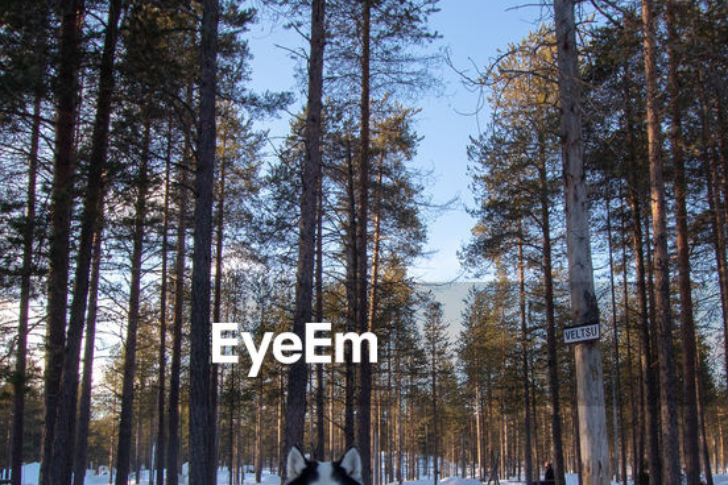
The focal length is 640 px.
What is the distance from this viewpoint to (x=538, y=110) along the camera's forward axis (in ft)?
58.2

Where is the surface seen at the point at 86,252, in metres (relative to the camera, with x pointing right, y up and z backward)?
(-4.97, -0.31, -12.34)

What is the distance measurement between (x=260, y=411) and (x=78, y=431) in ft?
103

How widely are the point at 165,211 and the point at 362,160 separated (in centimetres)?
607

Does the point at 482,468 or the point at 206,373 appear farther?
the point at 482,468

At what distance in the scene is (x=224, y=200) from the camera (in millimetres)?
22870

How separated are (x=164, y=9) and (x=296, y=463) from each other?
38.4ft

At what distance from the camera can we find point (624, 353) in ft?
112

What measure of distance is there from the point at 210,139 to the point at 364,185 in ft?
21.5

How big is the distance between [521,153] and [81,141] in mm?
12987

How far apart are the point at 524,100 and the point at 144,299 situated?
14.0 meters

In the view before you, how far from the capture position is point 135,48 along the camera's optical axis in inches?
512

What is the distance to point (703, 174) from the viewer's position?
16.4m

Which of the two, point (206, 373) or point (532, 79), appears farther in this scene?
point (532, 79)

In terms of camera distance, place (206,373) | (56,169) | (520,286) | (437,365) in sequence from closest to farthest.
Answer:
(206,373) < (56,169) < (520,286) < (437,365)

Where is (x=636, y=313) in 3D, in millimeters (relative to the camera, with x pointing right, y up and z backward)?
(9306, -2468, -20862)

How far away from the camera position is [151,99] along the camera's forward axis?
45.1 feet

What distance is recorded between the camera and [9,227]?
13.0 meters

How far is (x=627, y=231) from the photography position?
20.2m

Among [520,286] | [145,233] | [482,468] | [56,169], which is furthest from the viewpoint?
[482,468]

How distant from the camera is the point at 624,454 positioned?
27.7 metres

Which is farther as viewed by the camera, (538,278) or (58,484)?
(538,278)

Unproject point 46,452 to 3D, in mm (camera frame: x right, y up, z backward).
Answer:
(-5632, -3863, -11645)
